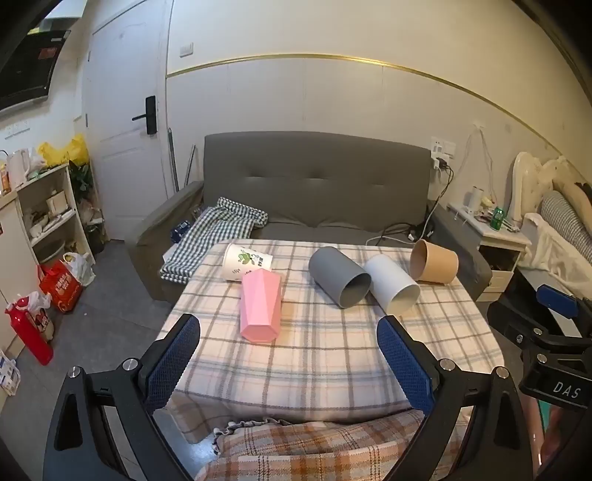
Q1. Can you tell how far the spot at pixel 383,414 is from the camera?
A1. 20.9 cm, roughly.

Q2. Give the pixel coordinates of a plaid blanket.
A2. 315,444

Q3. Is a grey sofa in the frame? Yes or no?
A3. yes

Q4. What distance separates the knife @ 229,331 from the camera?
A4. I don't see any knife in this image.

Q5. Do you think the grey cup @ 339,276 or the spot at pixel 302,373 is closer to the camera?
A5. The spot at pixel 302,373 sits closer.

Q6. How far from the camera would you say the brown paper cup is?
A6. Somewhere near 36.8 cm.

